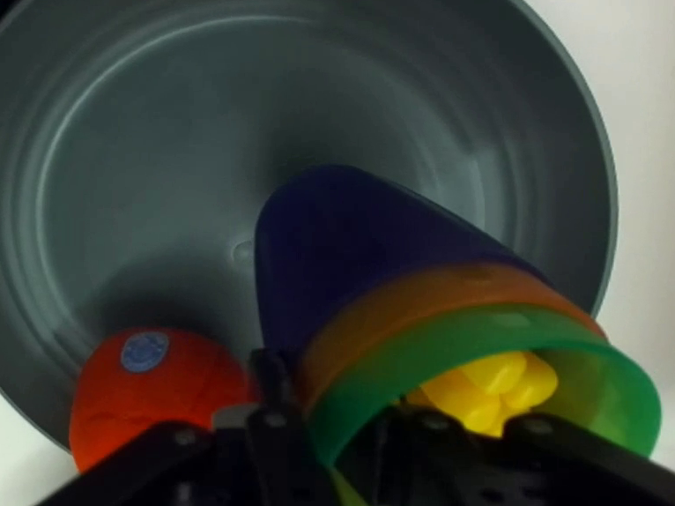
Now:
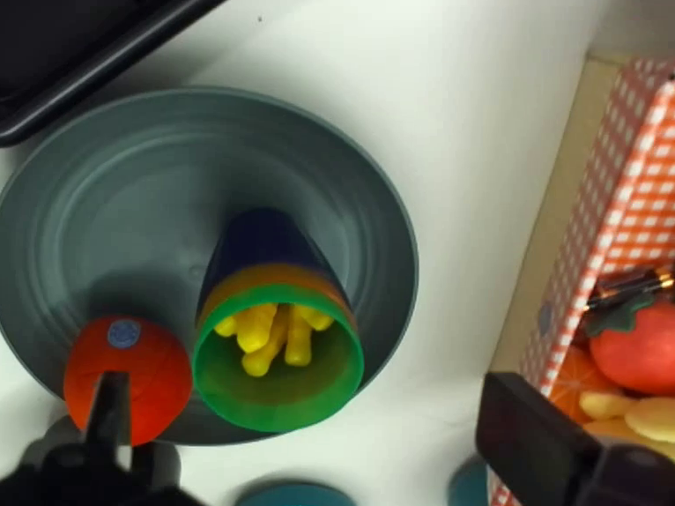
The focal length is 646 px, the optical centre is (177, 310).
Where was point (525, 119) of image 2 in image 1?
out of view
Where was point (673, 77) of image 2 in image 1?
out of view
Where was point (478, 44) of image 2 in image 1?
out of view
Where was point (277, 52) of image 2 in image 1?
out of view
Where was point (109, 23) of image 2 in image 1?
out of view
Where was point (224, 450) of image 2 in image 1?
out of view
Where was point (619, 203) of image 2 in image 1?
out of view
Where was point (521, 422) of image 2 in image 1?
on the gripper
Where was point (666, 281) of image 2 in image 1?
out of view
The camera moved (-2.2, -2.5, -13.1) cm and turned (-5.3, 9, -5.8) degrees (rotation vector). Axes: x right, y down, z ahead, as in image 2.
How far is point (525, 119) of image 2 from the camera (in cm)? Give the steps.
In image 1: out of view, so can't triangulate
Estimated depth ≈ 33.6 cm
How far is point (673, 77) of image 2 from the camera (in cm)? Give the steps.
In image 1: out of view, so can't triangulate
Estimated depth ≈ 23.2 cm
